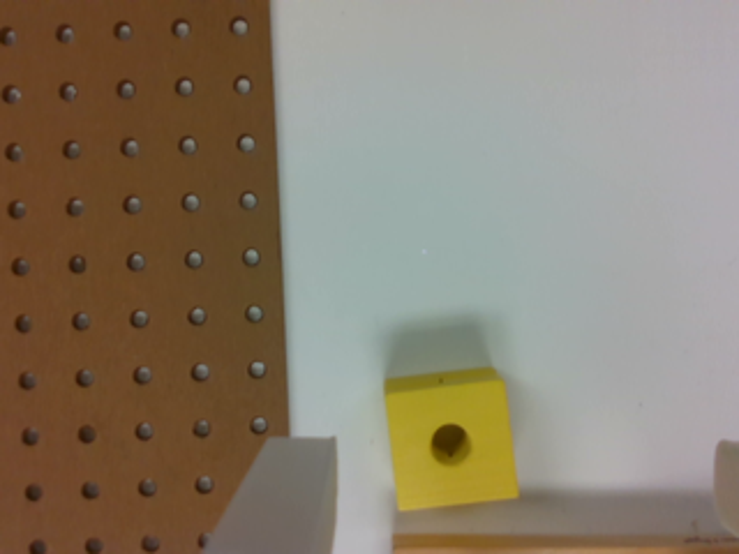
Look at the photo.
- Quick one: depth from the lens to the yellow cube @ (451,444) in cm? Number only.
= 31.2
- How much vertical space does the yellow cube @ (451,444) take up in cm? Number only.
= 2.9
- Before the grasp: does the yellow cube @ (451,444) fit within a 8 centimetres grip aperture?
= yes
